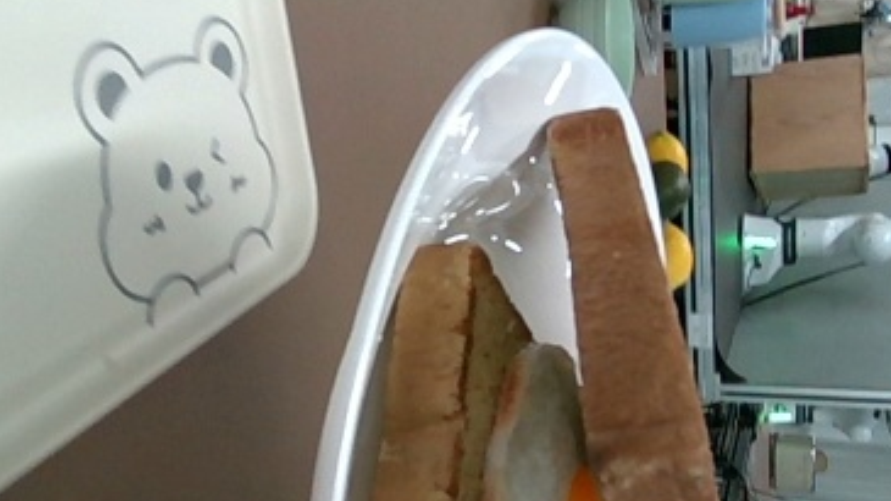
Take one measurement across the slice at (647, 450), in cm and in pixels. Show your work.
Actual size: about 2.1 cm
Endpoints: (592, 462), (707, 439)
Size in pixels = sqrt((707 - 592)^2 + (462 - 439)^2) = 117 px
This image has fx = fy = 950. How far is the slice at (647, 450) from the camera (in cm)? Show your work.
Depth = focal length * actual size / size in pixels = 950 * 2.1 / 117 = 17.1 cm
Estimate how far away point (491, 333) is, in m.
0.202
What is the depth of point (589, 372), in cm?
17.9
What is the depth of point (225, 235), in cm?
38.5
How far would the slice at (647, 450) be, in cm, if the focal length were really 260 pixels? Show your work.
Depth = focal length * actual size / size in pixels = 260 * 2.1 / 117 = 4.7 cm
